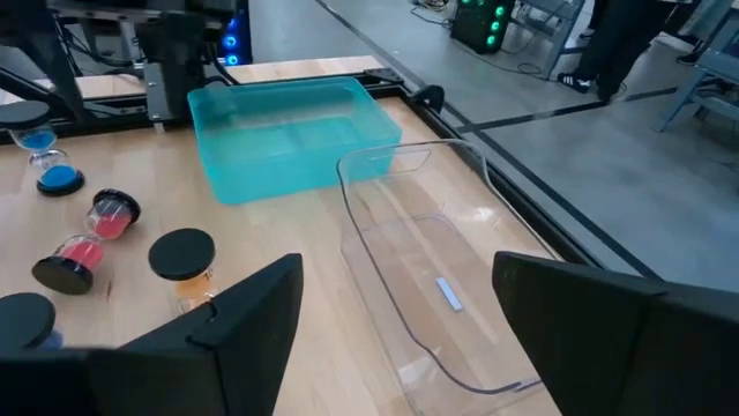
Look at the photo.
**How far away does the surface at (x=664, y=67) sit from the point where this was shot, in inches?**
140.8 in

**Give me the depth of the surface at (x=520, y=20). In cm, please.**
339.1 cm

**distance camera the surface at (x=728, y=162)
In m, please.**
2.395 m

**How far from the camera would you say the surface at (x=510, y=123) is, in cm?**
245.3 cm

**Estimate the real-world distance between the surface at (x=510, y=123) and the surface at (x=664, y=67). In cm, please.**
235.7 cm

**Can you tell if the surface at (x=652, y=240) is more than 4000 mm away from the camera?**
no

